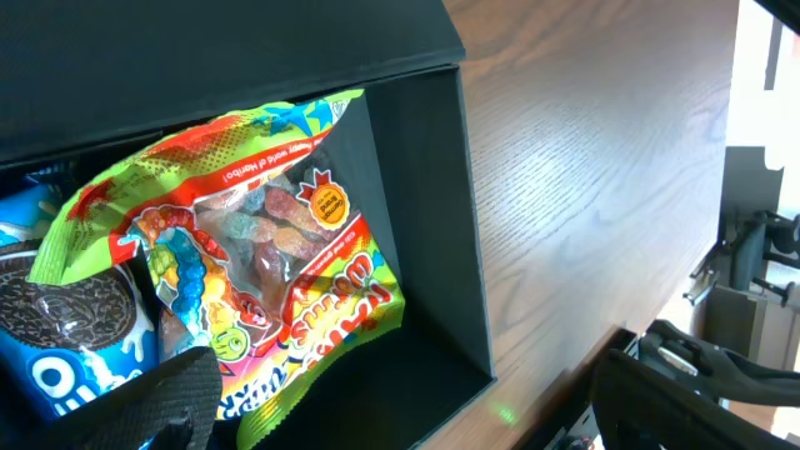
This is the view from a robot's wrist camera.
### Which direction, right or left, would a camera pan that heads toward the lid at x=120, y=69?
left

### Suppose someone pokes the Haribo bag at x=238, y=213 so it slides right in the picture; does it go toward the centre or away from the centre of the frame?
toward the centre

